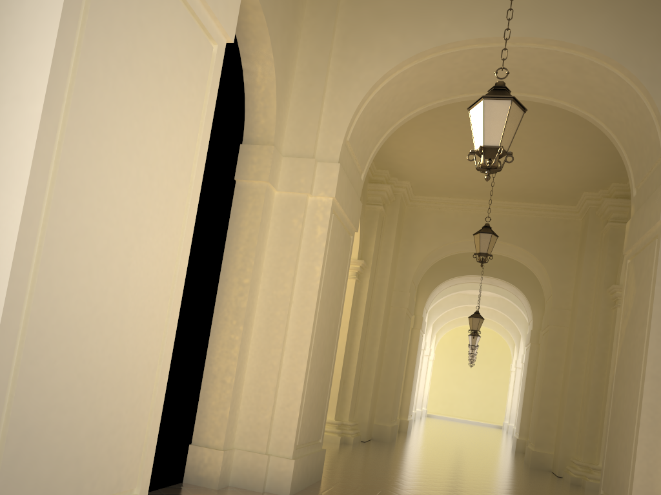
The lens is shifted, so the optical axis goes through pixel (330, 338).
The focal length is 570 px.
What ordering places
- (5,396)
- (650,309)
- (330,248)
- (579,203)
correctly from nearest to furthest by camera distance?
(5,396)
(650,309)
(330,248)
(579,203)

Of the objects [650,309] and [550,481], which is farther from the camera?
[550,481]

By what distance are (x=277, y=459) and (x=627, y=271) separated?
4927mm

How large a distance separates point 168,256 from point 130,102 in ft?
2.97

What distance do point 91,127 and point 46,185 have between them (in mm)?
392

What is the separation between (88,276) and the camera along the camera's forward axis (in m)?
2.80

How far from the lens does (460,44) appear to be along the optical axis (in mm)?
6734

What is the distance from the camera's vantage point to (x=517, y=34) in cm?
651

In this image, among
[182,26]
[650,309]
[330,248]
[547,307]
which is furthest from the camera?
[547,307]

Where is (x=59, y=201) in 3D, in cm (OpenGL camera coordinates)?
(-122, 62, -255)

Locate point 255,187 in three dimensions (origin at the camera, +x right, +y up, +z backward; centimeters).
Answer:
(-88, 177, -664)

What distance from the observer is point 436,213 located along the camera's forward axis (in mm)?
15116

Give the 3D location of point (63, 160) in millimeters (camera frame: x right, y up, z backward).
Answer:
(-1200, 796, -2542)

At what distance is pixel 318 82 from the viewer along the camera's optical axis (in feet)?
22.7

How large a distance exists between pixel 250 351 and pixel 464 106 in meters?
6.43

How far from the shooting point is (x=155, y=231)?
10.9ft

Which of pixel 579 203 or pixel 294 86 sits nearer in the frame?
pixel 294 86

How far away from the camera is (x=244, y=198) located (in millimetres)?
6659

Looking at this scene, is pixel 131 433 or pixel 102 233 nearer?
pixel 102 233

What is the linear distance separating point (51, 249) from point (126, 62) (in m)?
1.08

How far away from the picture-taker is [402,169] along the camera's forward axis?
44.2 feet

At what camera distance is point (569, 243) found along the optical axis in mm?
14243

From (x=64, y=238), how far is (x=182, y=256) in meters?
1.07
